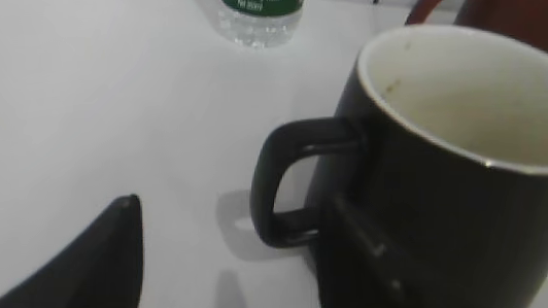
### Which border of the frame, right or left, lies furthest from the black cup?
Left

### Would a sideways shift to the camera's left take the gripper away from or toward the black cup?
Away from

